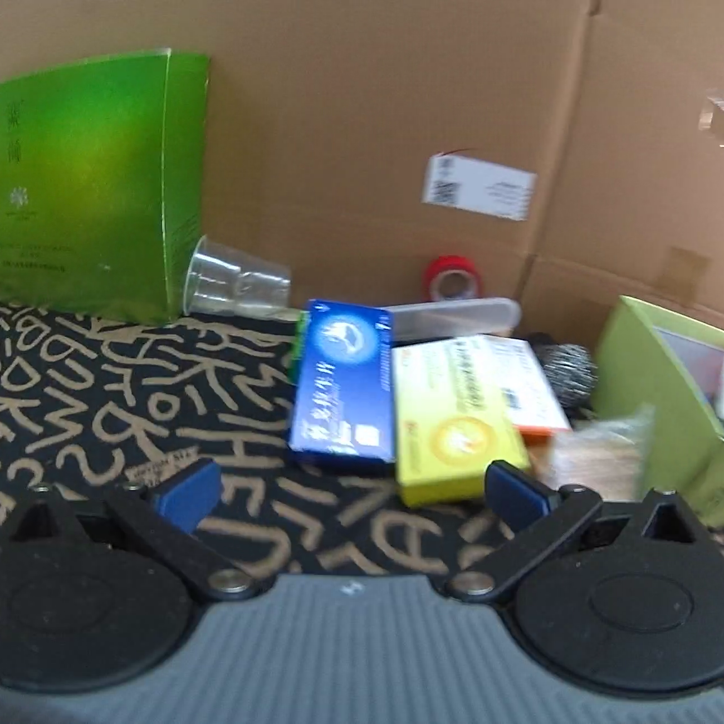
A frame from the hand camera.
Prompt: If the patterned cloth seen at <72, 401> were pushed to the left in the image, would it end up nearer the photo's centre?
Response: no

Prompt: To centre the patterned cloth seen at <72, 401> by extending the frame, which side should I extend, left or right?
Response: left

